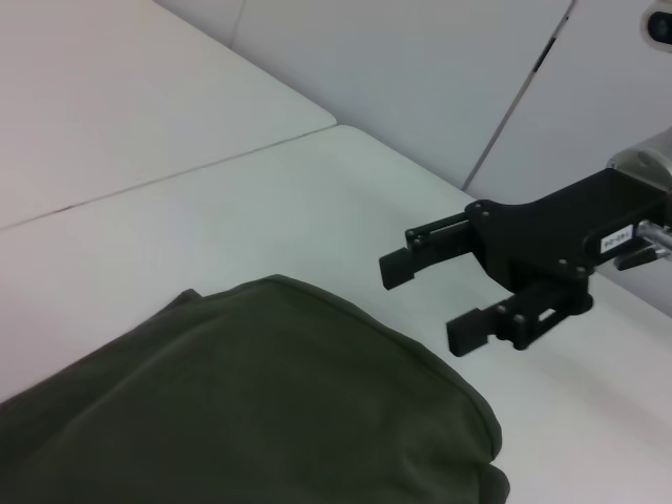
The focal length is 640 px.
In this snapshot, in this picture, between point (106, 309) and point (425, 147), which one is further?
point (425, 147)

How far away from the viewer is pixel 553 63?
71.5 centimetres

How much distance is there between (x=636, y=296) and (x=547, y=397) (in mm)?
316

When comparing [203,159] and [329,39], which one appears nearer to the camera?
[203,159]

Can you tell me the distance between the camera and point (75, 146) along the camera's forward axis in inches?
20.54

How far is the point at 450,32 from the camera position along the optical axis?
758 millimetres

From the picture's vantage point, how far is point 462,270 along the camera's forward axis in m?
0.625

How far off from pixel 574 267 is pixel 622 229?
0.045 metres

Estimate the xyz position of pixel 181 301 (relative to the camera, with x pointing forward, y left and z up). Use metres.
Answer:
(0.418, 0.097, -0.030)

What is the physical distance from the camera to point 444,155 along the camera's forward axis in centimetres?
80.8

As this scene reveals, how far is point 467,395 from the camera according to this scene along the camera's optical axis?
435 millimetres

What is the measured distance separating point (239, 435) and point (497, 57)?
0.565 meters

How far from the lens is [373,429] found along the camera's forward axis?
39.0 centimetres

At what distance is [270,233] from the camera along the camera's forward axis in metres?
0.535

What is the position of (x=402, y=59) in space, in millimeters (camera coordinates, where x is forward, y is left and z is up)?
(795, -91, 244)

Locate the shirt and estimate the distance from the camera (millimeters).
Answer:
(242, 410), 366 millimeters

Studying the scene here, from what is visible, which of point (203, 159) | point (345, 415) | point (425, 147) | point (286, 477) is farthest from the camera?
point (425, 147)

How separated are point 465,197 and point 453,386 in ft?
1.291
